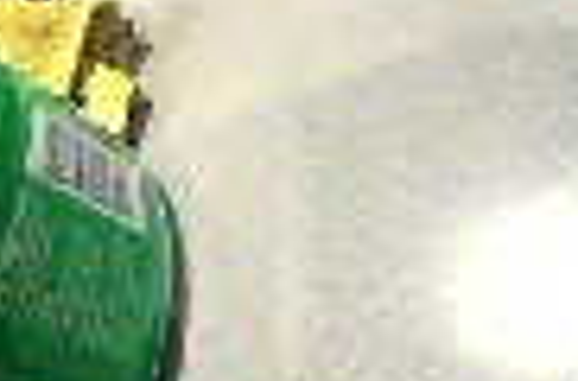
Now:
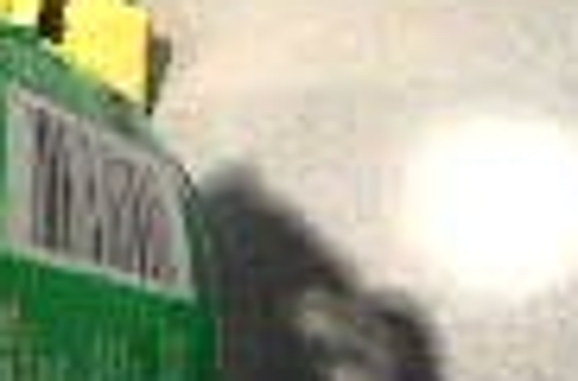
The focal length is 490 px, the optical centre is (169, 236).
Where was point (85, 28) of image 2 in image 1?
[99, 97]
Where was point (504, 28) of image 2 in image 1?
[336, 37]
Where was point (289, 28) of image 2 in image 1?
[222, 74]
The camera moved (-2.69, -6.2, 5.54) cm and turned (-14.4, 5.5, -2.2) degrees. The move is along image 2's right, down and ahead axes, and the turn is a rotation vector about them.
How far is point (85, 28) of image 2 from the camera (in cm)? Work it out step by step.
Same point in image 1: (99, 97)
Lens distortion: too large to triangulate
Estimated depth ≈ 17.6 cm
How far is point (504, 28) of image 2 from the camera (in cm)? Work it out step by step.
Same point in image 1: (336, 37)
Lens distortion: too large to triangulate
Estimated depth ≈ 9.1 cm
